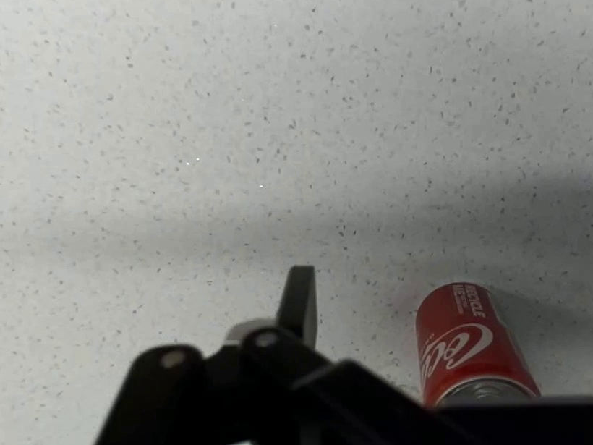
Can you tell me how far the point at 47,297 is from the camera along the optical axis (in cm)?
37.1

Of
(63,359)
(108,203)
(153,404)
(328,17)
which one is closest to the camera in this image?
(153,404)

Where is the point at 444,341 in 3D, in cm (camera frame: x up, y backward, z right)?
(-6.0, -26.0, 7.4)

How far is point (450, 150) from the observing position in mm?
299

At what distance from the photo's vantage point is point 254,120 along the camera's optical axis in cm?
31.3

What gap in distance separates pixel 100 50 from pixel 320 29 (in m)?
0.126

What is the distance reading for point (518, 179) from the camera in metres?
0.297

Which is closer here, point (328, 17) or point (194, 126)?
point (328, 17)

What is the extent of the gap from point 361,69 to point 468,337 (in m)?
0.155

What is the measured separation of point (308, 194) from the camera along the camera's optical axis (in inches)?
12.63

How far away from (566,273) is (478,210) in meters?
0.069

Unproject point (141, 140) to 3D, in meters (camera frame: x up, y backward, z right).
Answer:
(0.049, -0.328, -0.091)

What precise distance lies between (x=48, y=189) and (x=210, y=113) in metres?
0.115

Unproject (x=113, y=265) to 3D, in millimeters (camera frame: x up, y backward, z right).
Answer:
(-28, -357, -117)

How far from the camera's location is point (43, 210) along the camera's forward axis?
1.155ft

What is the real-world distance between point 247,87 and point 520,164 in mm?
162

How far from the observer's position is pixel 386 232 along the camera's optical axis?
320 millimetres

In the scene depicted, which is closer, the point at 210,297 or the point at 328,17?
the point at 328,17

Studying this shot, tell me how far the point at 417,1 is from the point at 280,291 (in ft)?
0.625

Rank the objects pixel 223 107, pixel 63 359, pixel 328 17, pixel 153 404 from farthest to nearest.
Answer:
pixel 63 359, pixel 223 107, pixel 328 17, pixel 153 404

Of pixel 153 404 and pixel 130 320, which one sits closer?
pixel 153 404

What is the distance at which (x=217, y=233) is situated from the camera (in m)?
0.338

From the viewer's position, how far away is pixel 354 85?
29.7cm
